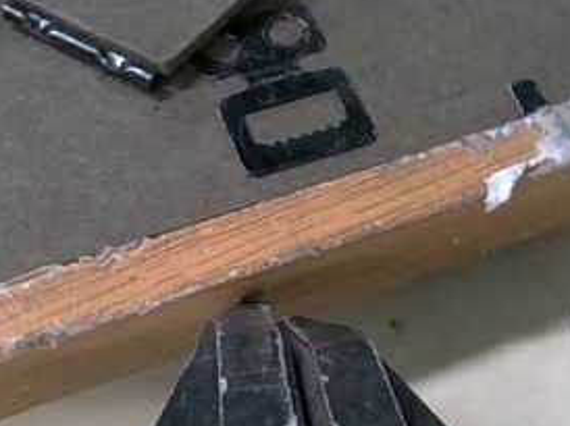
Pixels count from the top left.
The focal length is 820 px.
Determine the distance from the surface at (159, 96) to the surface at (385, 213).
Straight line: 4.0 cm.
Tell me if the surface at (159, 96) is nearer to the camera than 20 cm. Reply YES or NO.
YES
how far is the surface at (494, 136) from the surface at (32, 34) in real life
I get 7.6 cm.
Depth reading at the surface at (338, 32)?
14.2 cm from the camera.
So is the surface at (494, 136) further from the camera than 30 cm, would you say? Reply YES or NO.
NO
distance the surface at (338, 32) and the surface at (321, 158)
Straight line: 2.7 cm.
